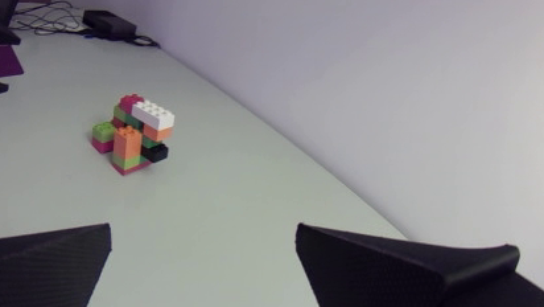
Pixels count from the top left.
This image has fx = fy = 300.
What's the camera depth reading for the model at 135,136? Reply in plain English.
Depth: 41.9 centimetres.
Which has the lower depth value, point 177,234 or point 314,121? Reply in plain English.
Point 177,234 is the nearer one.
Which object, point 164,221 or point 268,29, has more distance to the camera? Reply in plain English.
My answer is point 268,29.
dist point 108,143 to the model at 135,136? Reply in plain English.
Best guess: 7.5 centimetres.
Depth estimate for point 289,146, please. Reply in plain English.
I'd estimate 77.7 centimetres.
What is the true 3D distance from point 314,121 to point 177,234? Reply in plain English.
Best guess: 48.5 centimetres.
